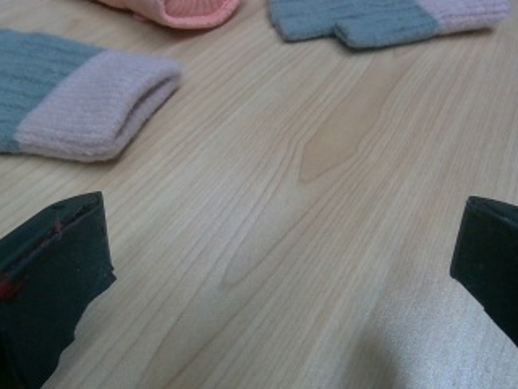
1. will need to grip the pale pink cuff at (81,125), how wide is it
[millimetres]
74 mm
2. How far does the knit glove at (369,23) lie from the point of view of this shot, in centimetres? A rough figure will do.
23 cm
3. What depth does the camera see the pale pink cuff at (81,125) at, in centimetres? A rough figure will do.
16 cm
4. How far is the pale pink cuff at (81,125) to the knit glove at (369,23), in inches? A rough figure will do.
8 in
